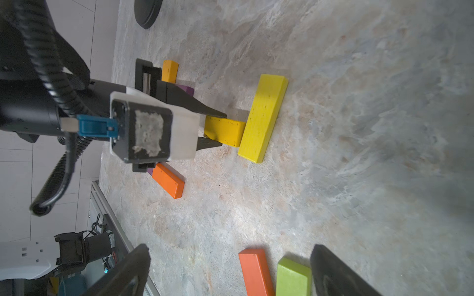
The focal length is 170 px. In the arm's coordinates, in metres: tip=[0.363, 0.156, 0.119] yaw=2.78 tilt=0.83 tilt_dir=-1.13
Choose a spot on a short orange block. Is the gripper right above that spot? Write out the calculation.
Short orange block: at (255, 271)
Where the gripper would land: (292, 213)
Offset right in the image ≈ -0.039 m
Offset up in the image ≈ -0.065 m
Image right, in the arm's axes = (cos(yaw), sin(yaw)) = (cos(2.78), sin(2.78)) = (-0.935, 0.354)
Image up, in the arm's axes = (-sin(yaw), cos(yaw)) = (-0.354, -0.935)
Move = offset right × image right + offset up × image up = -0.039 × (-0.935, 0.354) + (-0.065) × (-0.354, -0.935) = (0.059, 0.047) m
Target = tip + move = (0.363, 0.156) + (0.059, 0.047) = (0.422, 0.203) m
Length of the move = √(0.059² + 0.047²) = 0.075 m
Lined up (within 0.02 m)? 0.075 ≥ 0.02, so no
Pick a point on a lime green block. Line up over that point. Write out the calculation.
Lime green block: at (293, 273)
Where the gripper would land: (292, 213)
Offset right in the image ≈ 0.004 m
Offset up in the image ≈ -0.051 m
Image right, in the arm's axes = (cos(yaw), sin(yaw)) = (cos(2.78), sin(2.78)) = (-0.935, 0.354)
Image up, in the arm's axes = (-sin(yaw), cos(yaw)) = (-0.354, -0.935)
Move = offset right × image right + offset up × image up = 0.004 × (-0.935, 0.354) + (-0.051) × (-0.354, -0.935) = (0.014, 0.049) m
Target = tip + move = (0.363, 0.156) + (0.014, 0.049) = (0.377, 0.205) m
Length of the move = √(0.014² + 0.049²) = 0.051 m
Lined up before the move (within 0.02 m)? 0.051 ≥ 0.02, so no
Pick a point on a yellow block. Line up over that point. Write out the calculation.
Yellow block: at (272, 83)
Where the gripper would land: (292, 213)
Offset right in the image ≈ -0.012 m
Offset up in the image ≈ 0.131 m
Image right, in the arm's axes = (cos(yaw), sin(yaw)) = (cos(2.78), sin(2.78)) = (-0.935, 0.354)
Image up, in the arm's axes = (-sin(yaw), cos(yaw)) = (-0.354, -0.935)
Move = offset right × image right + offset up × image up = -0.012 × (-0.935, 0.354) + 0.131 × (-0.354, -0.935) = (-0.035, -0.127) m
Target = tip + move = (0.363, 0.156) + (-0.035, -0.127) = (0.328, 0.029) m
Length of the move = √((-0.035)² + (-0.127)²) = 0.132 m
Lined up before the move (within 0.02 m)? 0.132 ≥ 0.02, so no
